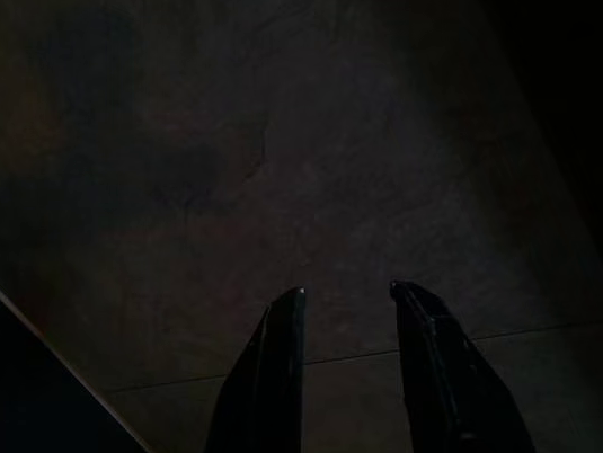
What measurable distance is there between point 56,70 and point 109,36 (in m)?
0.059

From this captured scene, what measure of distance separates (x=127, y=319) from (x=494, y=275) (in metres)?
0.310

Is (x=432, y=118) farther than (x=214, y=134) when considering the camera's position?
No

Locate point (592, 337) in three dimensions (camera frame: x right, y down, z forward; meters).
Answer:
(0.149, 0.057, 0.228)

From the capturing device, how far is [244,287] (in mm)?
326

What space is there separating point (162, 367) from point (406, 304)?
0.366m

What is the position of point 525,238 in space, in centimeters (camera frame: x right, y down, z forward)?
(11.1, 0.6, 22.3)

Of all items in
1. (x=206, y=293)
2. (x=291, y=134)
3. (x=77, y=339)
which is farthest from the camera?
(x=77, y=339)

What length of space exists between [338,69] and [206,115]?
0.094 metres

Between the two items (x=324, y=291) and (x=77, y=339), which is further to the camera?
(x=77, y=339)

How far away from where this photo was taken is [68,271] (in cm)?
41.7

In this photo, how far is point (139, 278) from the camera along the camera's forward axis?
0.376 m

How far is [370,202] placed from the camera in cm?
25.8

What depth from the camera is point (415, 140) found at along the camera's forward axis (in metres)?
0.234

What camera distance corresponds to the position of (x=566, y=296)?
0.225m

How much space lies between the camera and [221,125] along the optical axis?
0.287 m

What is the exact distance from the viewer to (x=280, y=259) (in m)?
0.302

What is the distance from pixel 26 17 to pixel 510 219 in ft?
1.126

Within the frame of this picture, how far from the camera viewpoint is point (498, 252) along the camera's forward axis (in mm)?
234

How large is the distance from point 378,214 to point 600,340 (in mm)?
130

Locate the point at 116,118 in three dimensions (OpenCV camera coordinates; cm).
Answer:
(-12.9, -7.5, 32.4)

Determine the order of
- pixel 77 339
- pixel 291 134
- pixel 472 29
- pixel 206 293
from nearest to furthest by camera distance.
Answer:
pixel 472 29 → pixel 291 134 → pixel 206 293 → pixel 77 339
